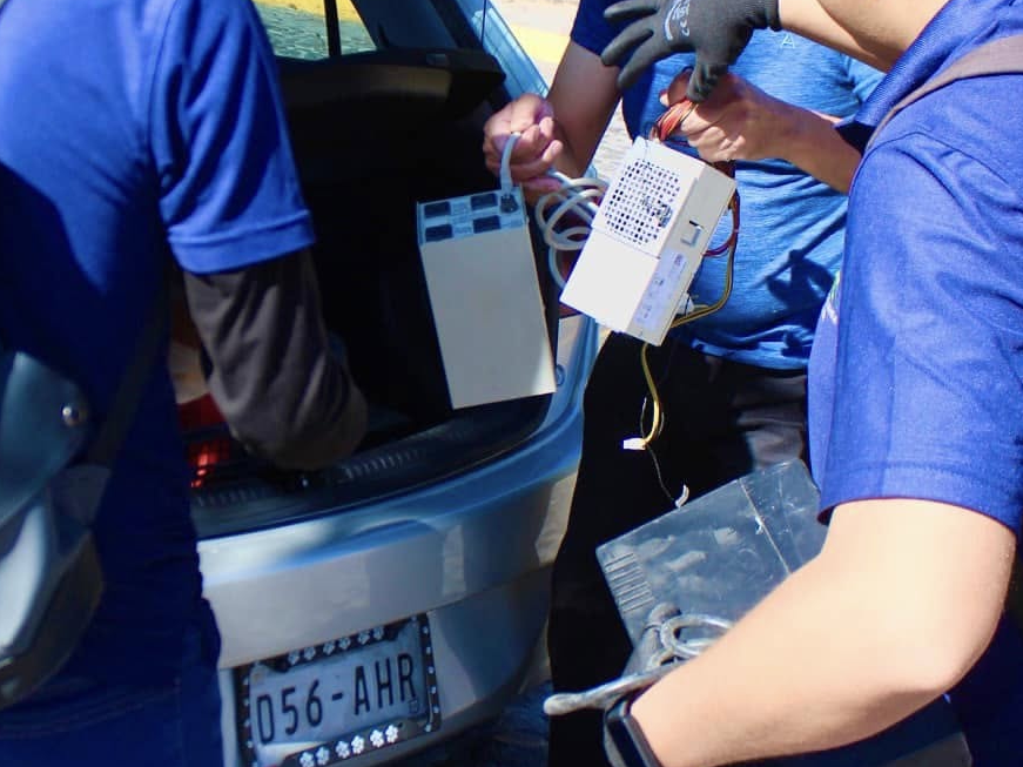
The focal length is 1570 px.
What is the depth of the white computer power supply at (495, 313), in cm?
250.4
